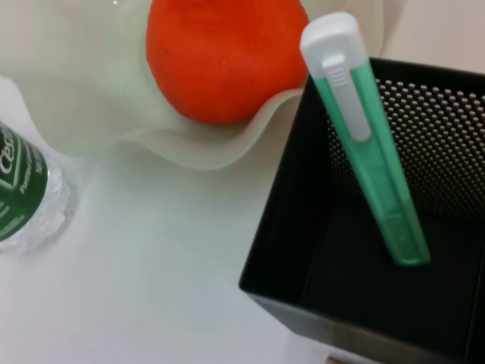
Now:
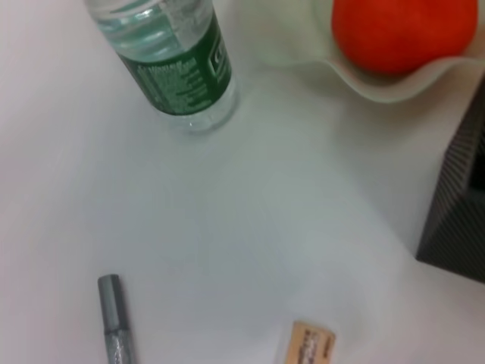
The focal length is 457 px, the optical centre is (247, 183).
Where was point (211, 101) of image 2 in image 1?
[26, 215]
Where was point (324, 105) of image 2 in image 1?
[177, 174]
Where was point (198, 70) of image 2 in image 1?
out of view
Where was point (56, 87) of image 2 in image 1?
out of view
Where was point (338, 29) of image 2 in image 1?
[160, 88]
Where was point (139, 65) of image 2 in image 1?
out of view
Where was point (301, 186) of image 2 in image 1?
[168, 283]
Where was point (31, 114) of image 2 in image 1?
out of view
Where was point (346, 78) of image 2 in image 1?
[168, 150]
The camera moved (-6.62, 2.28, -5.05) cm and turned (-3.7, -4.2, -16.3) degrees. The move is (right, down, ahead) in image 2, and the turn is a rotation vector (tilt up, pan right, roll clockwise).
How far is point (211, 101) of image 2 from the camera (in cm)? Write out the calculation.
Same point in image 1: (26, 215)
Lens distortion: small
Corrected for the turn = (26, 215) rotated by (3.7, 4.2, 16.3) degrees = (69, 129)
Parallax in x = 69 - 211 = -142 px
Pixels from centre = 69 - 247 = -178 px
Depth = (focal length · move right - pixels from centre · move ahead) / parallax = (457 · (-6.62) - (-178) · (-5.05)) / (-142) = (-3025.34 - 898.9) / (-142) = -3924.24 / (-142) = 27.6 cm
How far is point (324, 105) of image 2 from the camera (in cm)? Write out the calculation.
Same point in image 1: (177, 174)
Lens distortion: small
Corrected for the turn = (177, 174) rotated by (3.7, 4.2, 16.3) degrees = (220, 130)
Parallax in x = 220 - 324 = -104 px
Pixels from centre = 220 - 247 = -27 px
Depth = (focal length · move right - pixels from centre · move ahead) / parallax = (457 · (-6.62) - (-27) · (-5.05)) / (-104) = (-3025.34 - 136.35) / (-104) = -3161.69 / (-104) = 30.4 cm
